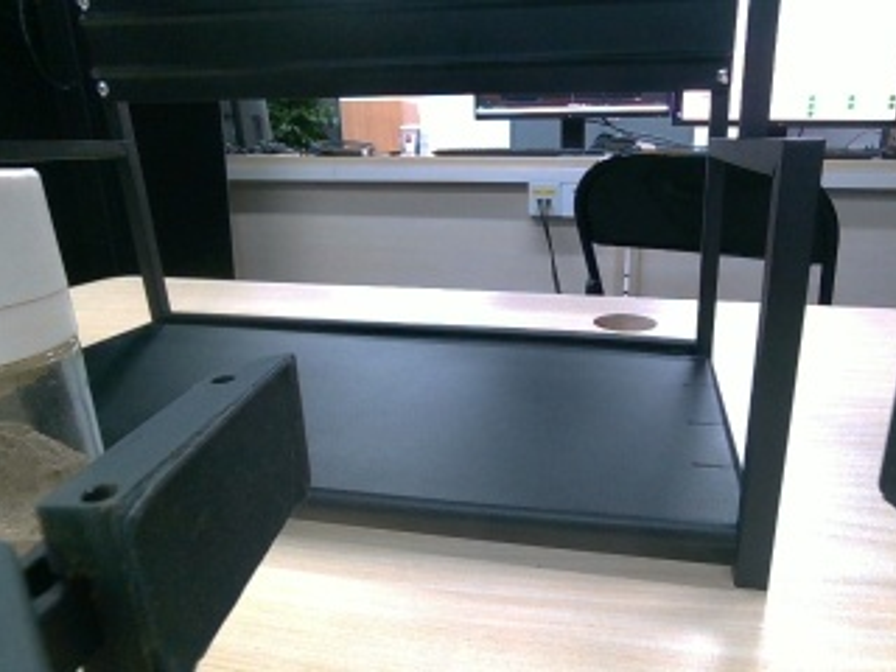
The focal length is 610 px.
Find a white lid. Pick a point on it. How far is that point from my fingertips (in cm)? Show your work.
Where the fingertips would meet: at (585, 371), depth ≈ 11.2 cm
White lid: at (7, 303), depth ≈ 14.8 cm
Ahead = object depth - fingertip depth = 14.8 - 11.2 = 3.6 cm
Right of the fingertips ≈ -13.9 cm
Down from the fingertips ≈ -1.4 cm
Straight-line distance = √(ahead² + right² + down²) = √(3.6² + (-13.9)² + (-1.4)²) = 14.4 cm
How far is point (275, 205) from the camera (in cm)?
172.2
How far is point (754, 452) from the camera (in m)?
0.180
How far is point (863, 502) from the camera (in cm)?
24.6
